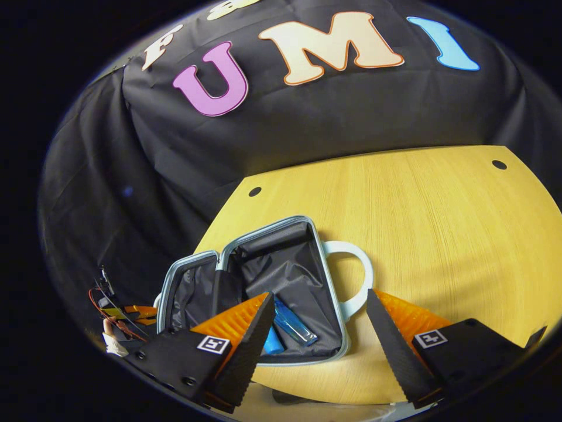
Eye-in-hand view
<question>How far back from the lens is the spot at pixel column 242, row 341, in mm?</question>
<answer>around 76 millimeters</answer>
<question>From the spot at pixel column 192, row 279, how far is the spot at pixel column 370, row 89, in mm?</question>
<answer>around 774 millimeters</answer>
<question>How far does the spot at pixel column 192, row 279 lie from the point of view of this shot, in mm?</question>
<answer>around 407 millimeters</answer>
